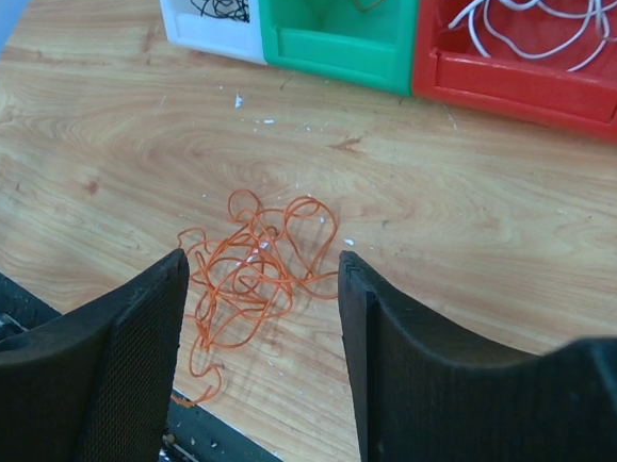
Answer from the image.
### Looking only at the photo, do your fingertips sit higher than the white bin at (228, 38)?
no

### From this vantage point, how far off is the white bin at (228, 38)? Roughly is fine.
approximately 366 millimetres

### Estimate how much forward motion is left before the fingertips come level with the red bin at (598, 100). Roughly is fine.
approximately 97 millimetres

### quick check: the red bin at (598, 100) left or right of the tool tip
right

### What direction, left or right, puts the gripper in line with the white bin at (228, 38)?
left

